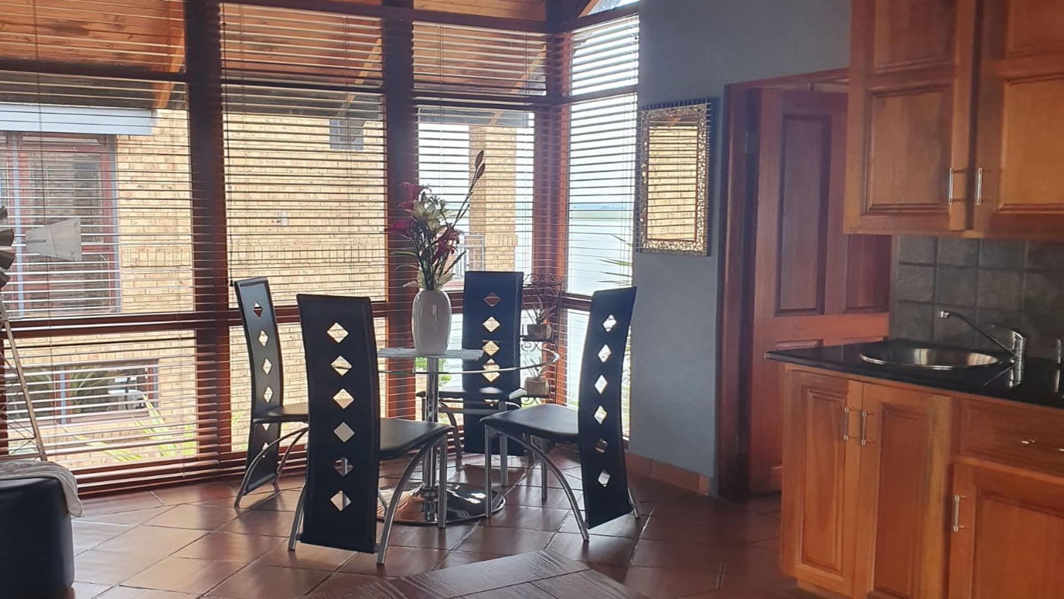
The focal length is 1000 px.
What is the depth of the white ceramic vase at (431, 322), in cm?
430.9
